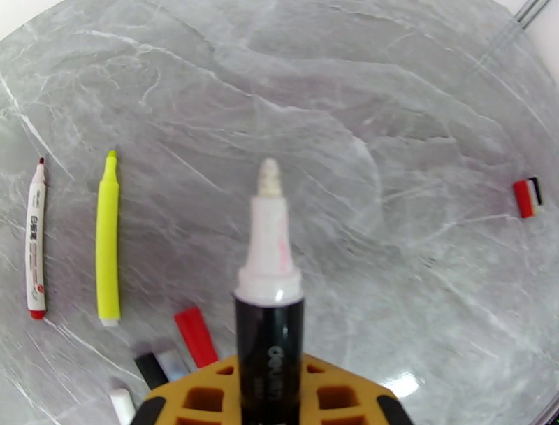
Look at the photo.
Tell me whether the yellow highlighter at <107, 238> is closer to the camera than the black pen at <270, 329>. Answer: no
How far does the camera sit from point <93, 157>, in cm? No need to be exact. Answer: It's about 19 cm away.
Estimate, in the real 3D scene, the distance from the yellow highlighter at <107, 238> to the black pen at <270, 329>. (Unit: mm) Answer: Around 163 mm.
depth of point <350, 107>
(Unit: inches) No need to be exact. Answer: 8 in or so.
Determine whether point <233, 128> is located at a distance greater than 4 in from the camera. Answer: yes
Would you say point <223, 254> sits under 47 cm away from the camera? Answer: yes
